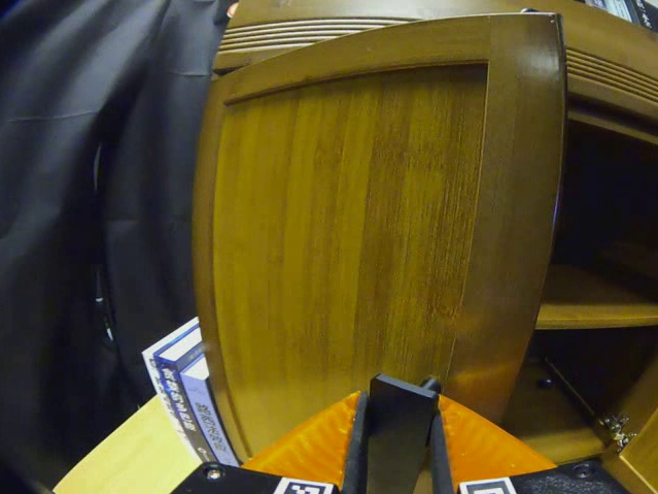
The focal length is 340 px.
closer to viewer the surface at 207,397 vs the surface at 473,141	surface at 473,141
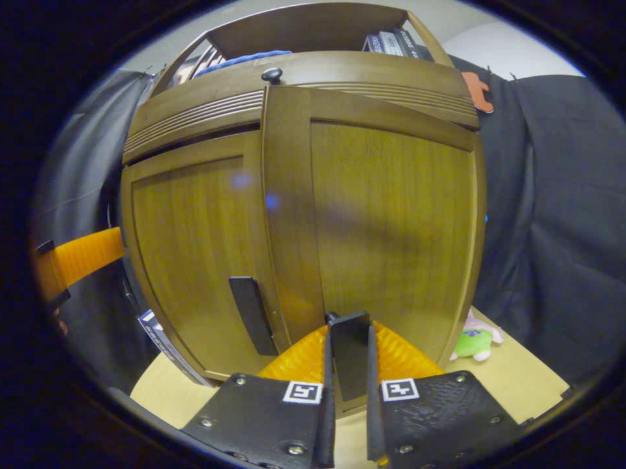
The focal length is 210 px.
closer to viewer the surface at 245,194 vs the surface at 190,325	surface at 245,194
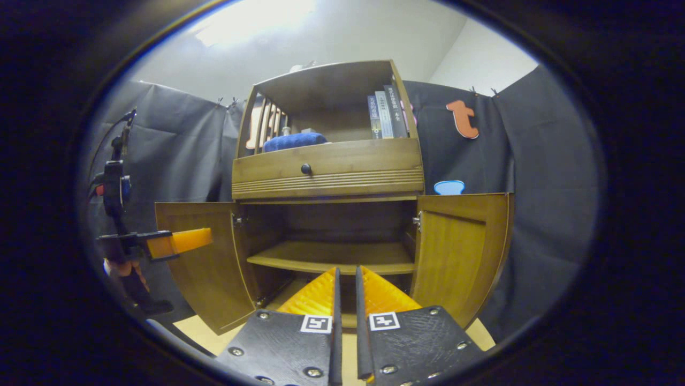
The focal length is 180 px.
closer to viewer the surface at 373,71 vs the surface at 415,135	surface at 415,135
